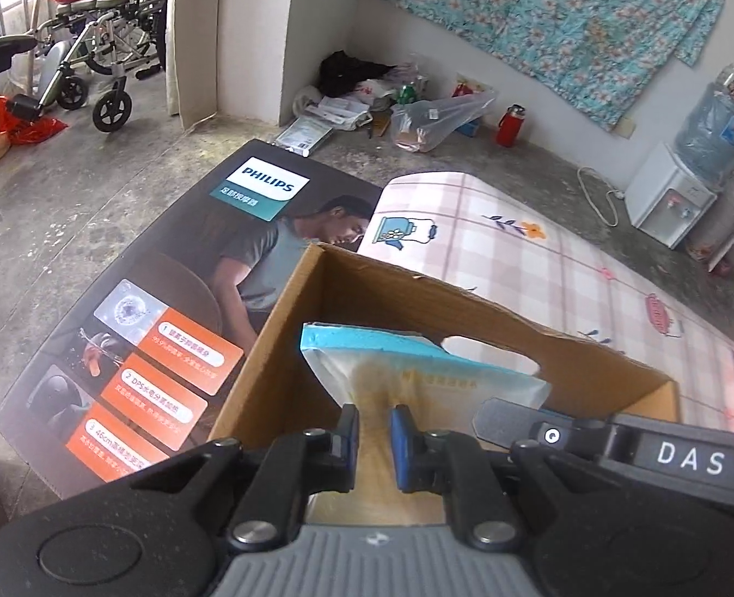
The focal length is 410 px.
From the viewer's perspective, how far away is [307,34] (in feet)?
3.941

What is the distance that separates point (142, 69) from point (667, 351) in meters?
2.102

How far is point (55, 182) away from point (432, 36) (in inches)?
60.30

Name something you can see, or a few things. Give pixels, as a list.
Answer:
- soft packet (416, 372)

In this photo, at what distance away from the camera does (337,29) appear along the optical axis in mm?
1377

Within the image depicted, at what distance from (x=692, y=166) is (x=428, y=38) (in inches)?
47.25

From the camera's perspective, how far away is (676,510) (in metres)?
0.051

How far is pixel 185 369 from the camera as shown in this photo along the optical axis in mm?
353

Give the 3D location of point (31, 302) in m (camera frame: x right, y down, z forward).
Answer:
(-0.874, -0.004, 0.792)

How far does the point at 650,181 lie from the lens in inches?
54.23

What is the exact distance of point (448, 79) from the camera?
1.553 meters

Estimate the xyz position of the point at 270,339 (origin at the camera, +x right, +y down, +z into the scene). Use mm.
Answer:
(-50, 21, 209)

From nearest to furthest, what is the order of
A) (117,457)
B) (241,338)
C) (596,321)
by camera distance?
(117,457) < (241,338) < (596,321)

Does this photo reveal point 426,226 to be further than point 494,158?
No

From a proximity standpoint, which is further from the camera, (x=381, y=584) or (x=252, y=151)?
(x=252, y=151)

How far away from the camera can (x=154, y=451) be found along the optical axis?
30.2 cm

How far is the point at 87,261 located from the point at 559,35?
1788 millimetres

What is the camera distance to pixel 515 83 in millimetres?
1456
